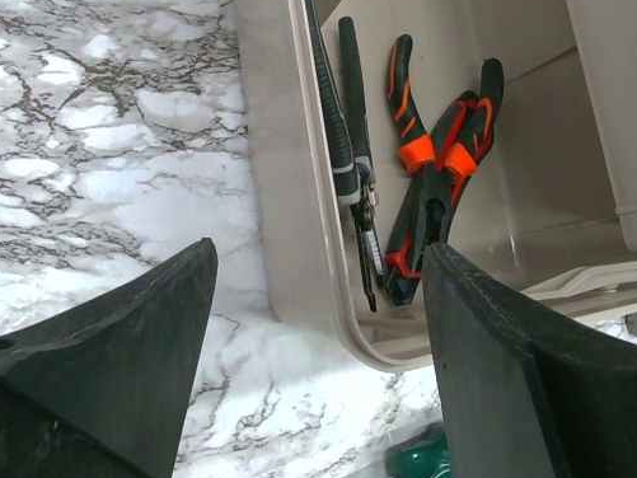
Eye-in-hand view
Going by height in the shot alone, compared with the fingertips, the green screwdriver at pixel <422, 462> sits lower.
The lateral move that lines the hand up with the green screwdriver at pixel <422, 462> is 48 millimetres right.
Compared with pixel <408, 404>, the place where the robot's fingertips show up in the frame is higher.
